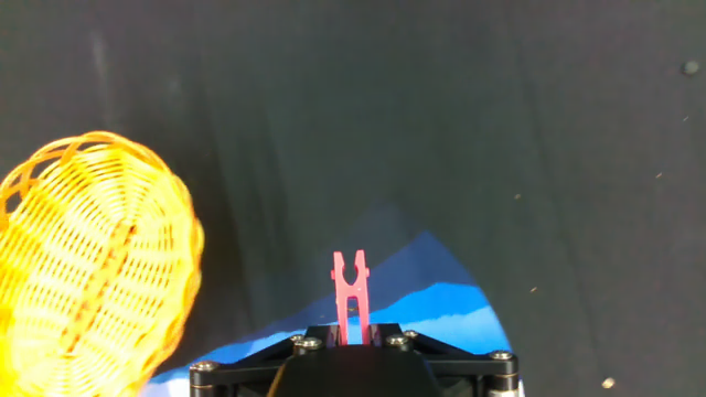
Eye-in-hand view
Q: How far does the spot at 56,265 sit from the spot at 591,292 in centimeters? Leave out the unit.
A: 36
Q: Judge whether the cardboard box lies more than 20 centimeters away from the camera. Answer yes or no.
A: Not visible
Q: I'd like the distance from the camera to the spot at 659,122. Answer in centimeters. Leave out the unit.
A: 32
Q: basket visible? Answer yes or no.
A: Yes
